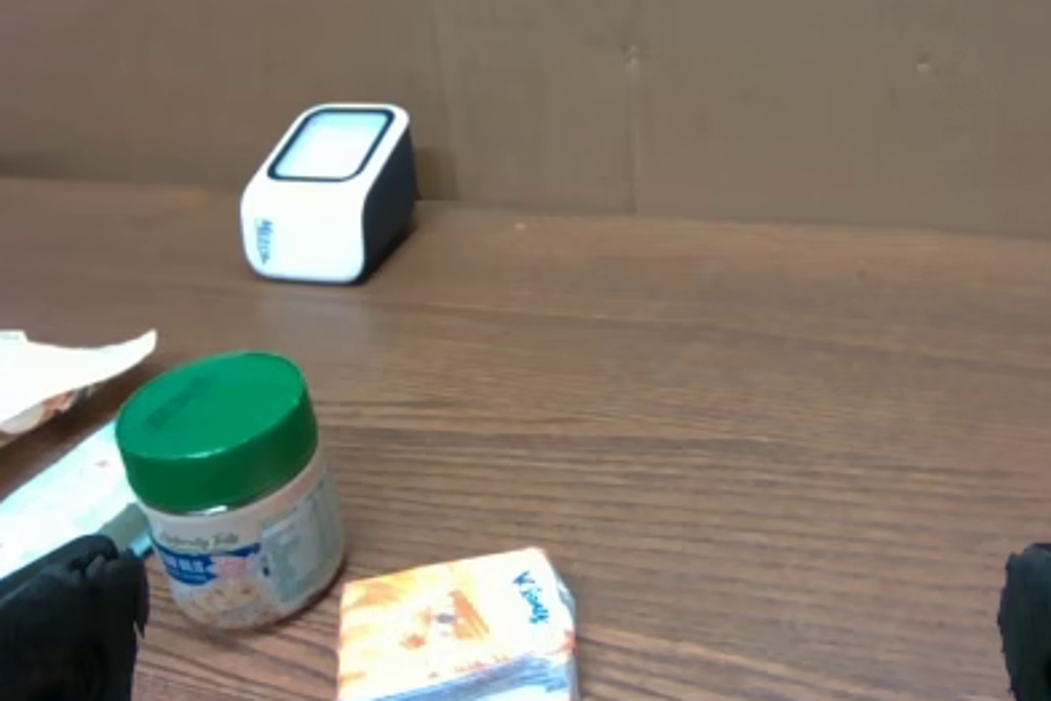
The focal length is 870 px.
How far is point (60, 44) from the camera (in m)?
0.767
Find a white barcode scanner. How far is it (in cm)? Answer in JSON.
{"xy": [332, 191], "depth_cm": 55.8}
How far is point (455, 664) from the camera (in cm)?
27.1
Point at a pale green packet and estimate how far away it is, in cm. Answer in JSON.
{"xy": [70, 507], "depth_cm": 35.4}
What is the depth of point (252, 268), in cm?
60.7
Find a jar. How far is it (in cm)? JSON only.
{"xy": [225, 458], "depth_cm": 28.7}
